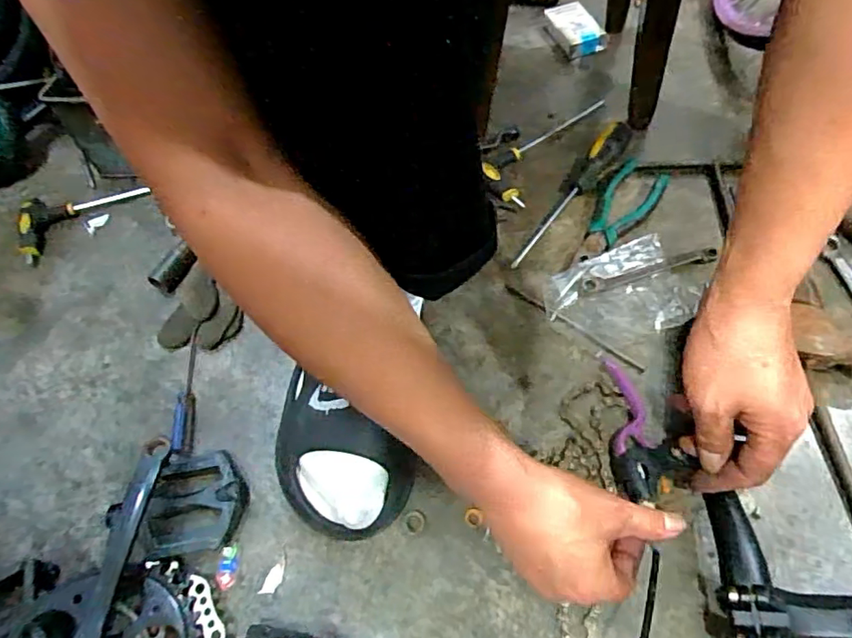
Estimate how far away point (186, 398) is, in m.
0.510
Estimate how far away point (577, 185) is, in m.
0.589
